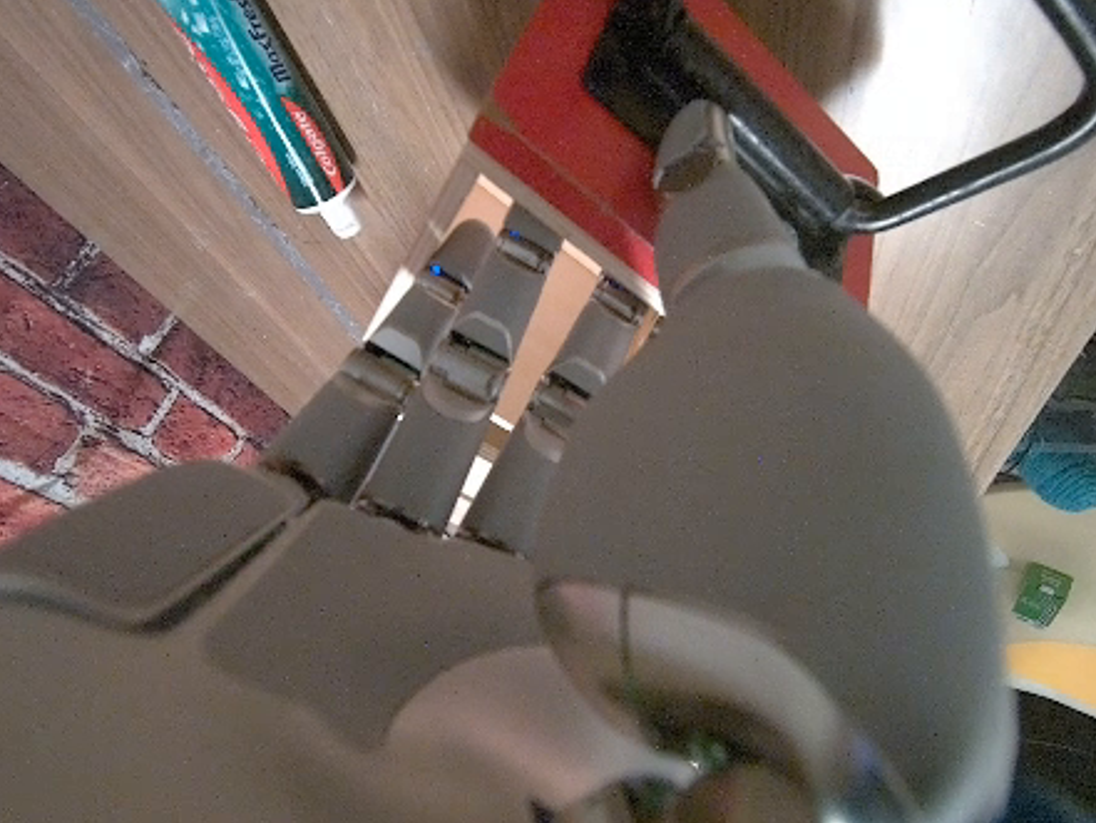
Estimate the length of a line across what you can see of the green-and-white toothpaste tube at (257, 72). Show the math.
Real span ≈ 3.7 cm
Edges: (222, 96), (292, 49)
Span in pixels = √((292 - 222)² + (96 - 49)²) = 84 px
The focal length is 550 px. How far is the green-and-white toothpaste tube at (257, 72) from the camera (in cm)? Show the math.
Depth = focal length × real span / span in pixels = 550 × 3.7 / 84 = 24.2 cm
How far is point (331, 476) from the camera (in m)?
0.095
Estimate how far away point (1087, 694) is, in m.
1.515
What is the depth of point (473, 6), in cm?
21.3
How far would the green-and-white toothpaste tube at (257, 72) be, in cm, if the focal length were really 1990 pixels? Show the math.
Depth = focal length × real span / span in pixels = 1990 × 3.7 / 84 = 87.7 cm
